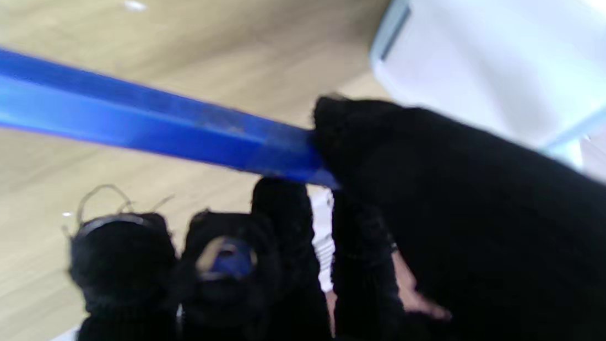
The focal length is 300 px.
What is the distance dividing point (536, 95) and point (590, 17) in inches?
2.03

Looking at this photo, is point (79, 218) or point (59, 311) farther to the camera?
point (59, 311)

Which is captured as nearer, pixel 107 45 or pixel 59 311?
pixel 107 45

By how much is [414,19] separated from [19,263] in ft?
0.898

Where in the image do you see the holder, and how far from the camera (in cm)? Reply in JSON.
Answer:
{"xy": [508, 76], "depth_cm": 14.3}

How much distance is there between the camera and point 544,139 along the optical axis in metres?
0.133

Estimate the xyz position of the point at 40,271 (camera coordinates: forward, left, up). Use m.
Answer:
(0.200, 0.179, -0.069)

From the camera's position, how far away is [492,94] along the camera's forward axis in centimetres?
14.6

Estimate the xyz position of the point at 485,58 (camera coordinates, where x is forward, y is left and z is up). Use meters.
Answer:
(0.148, -0.089, 0.055)

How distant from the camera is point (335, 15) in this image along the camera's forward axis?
0.161m

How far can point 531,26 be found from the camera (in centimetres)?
14.4

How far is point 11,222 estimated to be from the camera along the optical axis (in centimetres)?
15.0

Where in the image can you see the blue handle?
(138, 122)

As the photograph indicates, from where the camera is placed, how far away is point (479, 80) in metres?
0.149

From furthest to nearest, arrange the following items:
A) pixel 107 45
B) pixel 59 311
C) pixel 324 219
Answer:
pixel 324 219
pixel 59 311
pixel 107 45

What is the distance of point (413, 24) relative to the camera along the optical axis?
0.539 ft

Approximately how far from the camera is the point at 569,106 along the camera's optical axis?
13.1cm

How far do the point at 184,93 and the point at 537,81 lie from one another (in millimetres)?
166

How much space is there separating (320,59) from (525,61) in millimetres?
105
